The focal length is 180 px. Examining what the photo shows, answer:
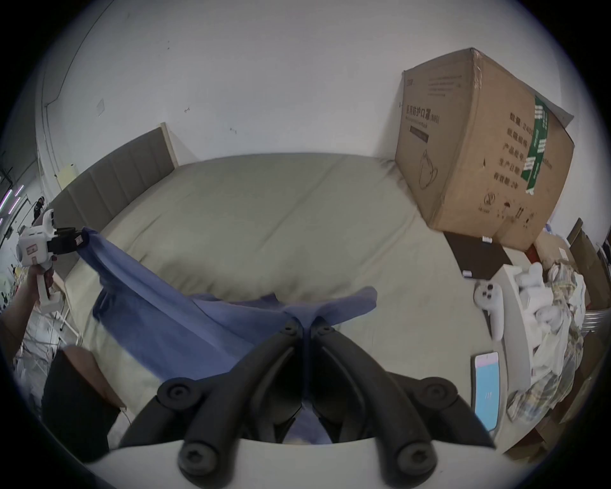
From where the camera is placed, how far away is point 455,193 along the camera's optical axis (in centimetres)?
32.3

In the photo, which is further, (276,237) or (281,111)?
(281,111)

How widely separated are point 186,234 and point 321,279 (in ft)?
1.439

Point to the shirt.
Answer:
[185, 317]

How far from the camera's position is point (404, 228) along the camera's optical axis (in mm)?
465

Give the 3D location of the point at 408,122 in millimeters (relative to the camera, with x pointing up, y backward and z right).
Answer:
(535, -585, 450)

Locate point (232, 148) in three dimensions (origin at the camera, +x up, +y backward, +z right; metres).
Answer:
(0.584, -0.944, -0.446)

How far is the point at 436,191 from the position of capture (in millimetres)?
409

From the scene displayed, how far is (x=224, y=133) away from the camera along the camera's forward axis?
87.8 cm

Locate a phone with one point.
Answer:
(486, 387)

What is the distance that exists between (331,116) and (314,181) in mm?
396

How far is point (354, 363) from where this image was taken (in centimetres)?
6.2

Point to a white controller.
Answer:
(490, 302)

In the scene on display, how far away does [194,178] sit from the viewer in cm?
86.1

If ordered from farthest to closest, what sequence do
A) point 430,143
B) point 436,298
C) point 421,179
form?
1. point 421,179
2. point 430,143
3. point 436,298

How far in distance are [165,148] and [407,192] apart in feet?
5.070

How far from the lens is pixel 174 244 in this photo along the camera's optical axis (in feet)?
1.516

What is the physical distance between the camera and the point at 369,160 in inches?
33.46

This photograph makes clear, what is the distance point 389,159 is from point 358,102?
338 mm

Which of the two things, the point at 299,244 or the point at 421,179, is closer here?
the point at 299,244
